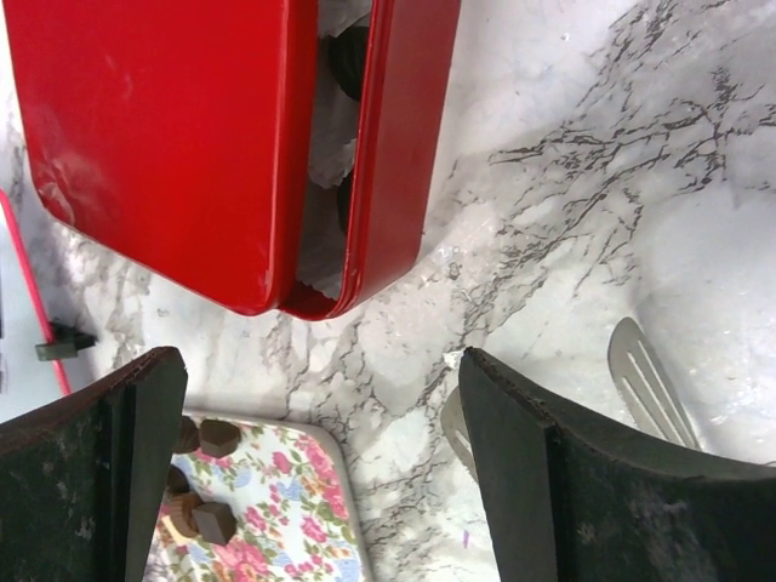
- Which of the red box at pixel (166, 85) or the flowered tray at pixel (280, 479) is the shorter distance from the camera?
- The red box.
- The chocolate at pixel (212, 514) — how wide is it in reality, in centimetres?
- Approximately 2.8 centimetres.
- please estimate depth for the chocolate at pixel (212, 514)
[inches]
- Approximately 14.7 inches.
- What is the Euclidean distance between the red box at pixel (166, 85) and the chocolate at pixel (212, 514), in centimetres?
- Approximately 29.4 centimetres.
